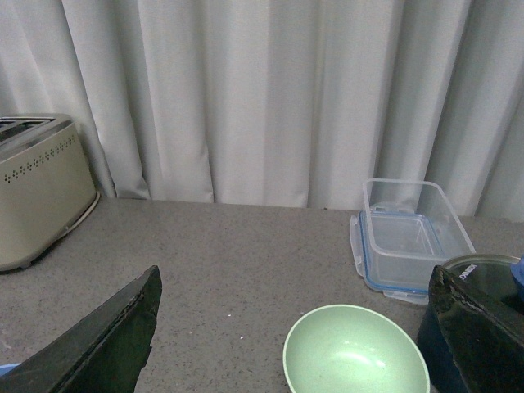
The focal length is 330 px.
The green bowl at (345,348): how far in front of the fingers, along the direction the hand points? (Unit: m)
About 0.154 metres, forward only.
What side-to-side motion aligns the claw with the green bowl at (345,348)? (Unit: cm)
About 8.4 centimetres to the right, I think.
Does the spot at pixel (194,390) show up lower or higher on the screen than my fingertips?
The spot at pixel (194,390) is lower in the frame.
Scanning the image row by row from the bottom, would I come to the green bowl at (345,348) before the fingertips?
Yes.
